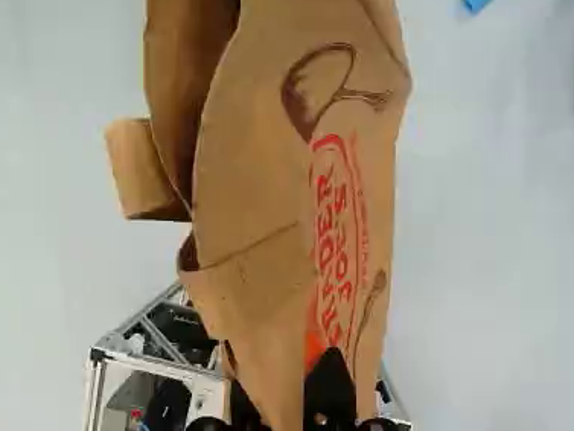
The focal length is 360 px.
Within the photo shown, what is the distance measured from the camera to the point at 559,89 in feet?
3.431

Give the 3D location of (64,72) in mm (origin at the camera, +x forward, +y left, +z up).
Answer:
(1105, 630, 398)

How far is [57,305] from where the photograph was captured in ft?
3.816

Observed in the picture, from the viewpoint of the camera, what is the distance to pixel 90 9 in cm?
108.8

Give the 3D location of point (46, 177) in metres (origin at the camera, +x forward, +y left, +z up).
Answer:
(1.132, 0.727, 0.110)

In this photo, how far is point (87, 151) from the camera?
44.07 inches

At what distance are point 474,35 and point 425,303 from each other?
75.4 cm

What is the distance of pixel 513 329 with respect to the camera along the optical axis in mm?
1102

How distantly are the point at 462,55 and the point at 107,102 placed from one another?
993 millimetres

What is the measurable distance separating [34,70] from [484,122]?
1.281 m

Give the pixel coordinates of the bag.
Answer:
(323, 200)

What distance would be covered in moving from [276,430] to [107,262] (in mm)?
1180

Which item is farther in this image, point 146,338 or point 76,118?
point 76,118

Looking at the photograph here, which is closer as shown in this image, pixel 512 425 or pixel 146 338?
pixel 146 338

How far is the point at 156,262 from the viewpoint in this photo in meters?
1.137

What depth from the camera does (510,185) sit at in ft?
3.514

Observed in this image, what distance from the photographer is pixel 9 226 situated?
45.20 inches
